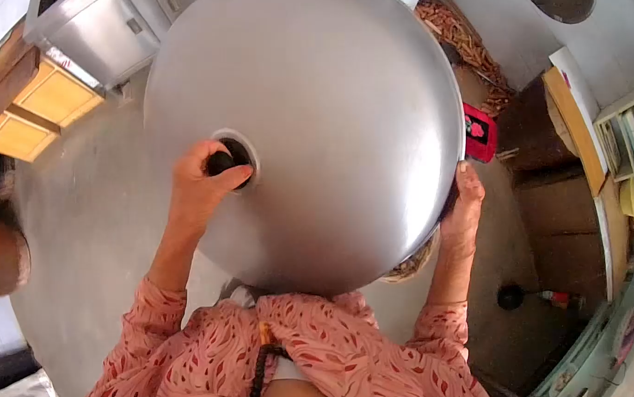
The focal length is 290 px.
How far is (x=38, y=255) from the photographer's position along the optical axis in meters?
1.138

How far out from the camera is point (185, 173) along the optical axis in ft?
0.920

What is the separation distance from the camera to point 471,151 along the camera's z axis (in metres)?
1.142

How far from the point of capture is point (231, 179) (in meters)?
0.303

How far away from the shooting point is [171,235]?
0.901ft

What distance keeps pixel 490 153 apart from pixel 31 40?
82.21 inches

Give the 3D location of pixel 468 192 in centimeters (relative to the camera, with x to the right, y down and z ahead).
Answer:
(20.7, -0.4, 34.7)

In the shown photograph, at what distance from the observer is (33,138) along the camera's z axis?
1.075 metres

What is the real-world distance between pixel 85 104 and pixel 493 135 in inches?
84.84

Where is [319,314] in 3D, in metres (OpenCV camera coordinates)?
(0.007, 0.138, 0.320)

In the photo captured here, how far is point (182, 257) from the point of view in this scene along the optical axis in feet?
0.945

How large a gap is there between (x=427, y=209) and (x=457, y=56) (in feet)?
5.049

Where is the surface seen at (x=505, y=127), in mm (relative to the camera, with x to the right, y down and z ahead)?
(1097, -362, 1329)

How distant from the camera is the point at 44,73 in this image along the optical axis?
0.717 metres

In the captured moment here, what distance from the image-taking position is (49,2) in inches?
20.58
